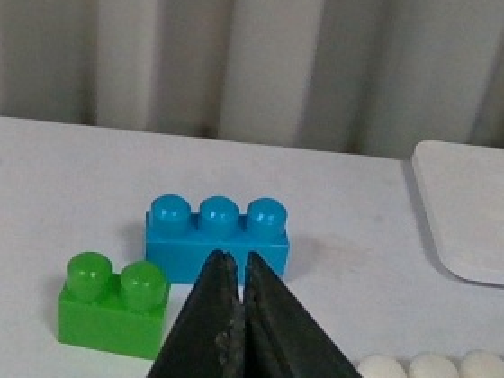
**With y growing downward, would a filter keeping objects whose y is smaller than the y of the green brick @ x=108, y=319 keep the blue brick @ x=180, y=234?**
Yes

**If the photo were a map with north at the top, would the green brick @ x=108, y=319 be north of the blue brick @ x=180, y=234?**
No

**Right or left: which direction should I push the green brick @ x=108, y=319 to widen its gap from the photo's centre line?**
Left

